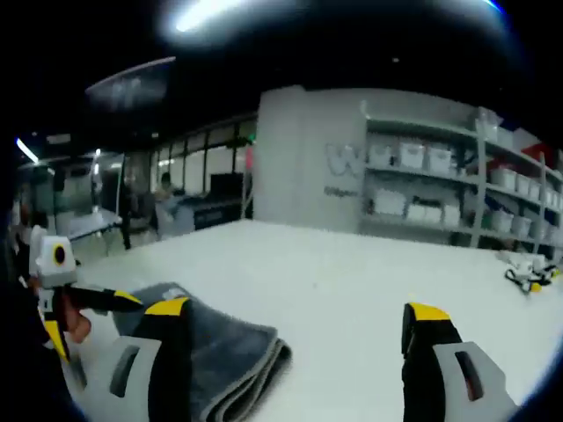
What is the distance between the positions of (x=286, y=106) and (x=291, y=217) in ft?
5.789

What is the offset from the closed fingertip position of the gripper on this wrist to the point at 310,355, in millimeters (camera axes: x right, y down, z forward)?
(14, 154, 103)

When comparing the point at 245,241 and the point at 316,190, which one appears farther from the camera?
the point at 316,190

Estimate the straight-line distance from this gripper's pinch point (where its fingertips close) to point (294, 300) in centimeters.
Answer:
28.7

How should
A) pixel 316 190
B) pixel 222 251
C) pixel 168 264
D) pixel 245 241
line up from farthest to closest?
pixel 316 190
pixel 245 241
pixel 222 251
pixel 168 264

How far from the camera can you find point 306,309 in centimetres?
35.4

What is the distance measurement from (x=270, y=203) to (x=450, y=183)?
9.049 feet

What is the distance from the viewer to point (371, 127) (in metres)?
1.981

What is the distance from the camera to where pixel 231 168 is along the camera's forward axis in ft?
12.914

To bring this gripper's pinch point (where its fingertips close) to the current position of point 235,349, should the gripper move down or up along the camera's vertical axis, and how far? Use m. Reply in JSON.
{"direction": "down", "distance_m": 0.126}

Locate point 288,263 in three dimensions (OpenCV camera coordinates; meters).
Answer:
(-0.018, 0.141, 0.590)

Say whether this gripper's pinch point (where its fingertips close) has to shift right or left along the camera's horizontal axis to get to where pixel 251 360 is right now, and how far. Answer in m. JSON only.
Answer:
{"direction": "left", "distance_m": 0.065}

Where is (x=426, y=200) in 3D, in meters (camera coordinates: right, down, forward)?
(1.805, -0.268, 2.098)

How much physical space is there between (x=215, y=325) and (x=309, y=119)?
113.96 inches

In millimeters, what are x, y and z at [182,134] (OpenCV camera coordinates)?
(-3215, -2434, 4268)

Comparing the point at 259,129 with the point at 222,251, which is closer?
the point at 222,251

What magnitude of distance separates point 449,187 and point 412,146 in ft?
3.437

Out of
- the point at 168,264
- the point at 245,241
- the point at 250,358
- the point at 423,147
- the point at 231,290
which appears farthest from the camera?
the point at 423,147

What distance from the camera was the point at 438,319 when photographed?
6.4cm

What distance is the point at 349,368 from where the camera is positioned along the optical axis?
7.82 inches

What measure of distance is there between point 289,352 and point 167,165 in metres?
6.377

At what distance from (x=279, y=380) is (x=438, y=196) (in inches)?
108.71

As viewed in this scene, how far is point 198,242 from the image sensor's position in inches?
28.56

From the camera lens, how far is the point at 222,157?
3.985m

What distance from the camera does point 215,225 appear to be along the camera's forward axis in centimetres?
248.1

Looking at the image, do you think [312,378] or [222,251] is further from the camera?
[222,251]

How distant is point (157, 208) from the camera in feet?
7.709
